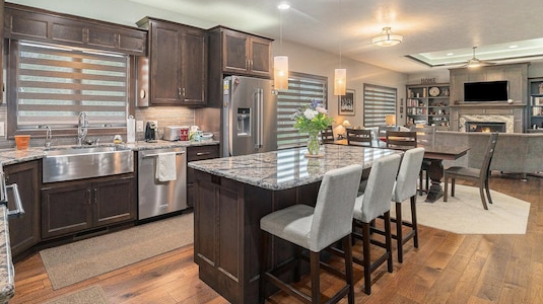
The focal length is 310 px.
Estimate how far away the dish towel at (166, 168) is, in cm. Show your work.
Edges: (166, 152), (166, 182)
True size ≈ 34.7 cm
Size in pixels = 182 − 152 = 30 px
Depth = focal length × true size ÷ size in pixels = 310 × 34.7 ÷ 30 = 358.6 cm
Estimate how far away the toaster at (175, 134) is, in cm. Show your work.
Edges: (163, 133), (188, 133)
True size ≈ 34.2 cm
Size in pixels = 188 − 163 = 25 px
Depth = focal length × true size ÷ size in pixels = 310 × 34.2 ÷ 25 = 424.1 cm
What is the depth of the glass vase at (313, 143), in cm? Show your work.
Edges: (313, 131), (313, 157)
True size ≈ 23.3 cm
Size in pixels = 157 − 131 = 26 px
Depth = focal length × true size ÷ size in pixels = 310 × 23.3 ÷ 26 = 277.8 cm
